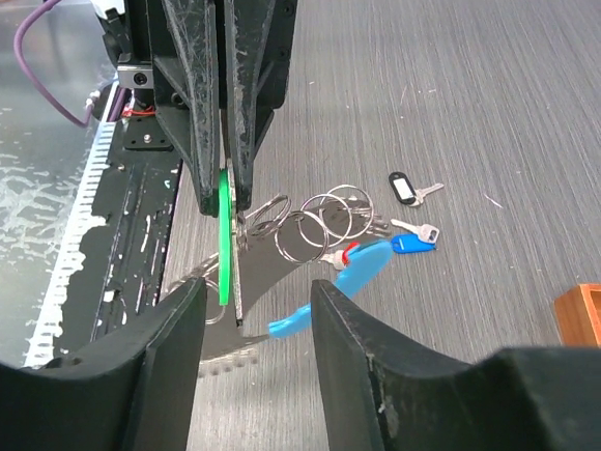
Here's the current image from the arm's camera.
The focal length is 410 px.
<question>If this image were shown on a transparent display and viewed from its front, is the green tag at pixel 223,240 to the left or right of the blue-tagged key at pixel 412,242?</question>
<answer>left</answer>
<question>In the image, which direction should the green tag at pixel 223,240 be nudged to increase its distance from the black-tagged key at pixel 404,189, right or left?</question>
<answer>left</answer>
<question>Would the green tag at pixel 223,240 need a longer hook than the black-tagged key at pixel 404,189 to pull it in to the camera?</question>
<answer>no</answer>
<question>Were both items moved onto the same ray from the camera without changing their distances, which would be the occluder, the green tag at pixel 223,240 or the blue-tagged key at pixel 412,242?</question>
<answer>the green tag</answer>
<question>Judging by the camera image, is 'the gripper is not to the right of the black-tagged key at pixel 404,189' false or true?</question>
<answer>true</answer>
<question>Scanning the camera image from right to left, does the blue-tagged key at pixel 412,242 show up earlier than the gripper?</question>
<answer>yes</answer>
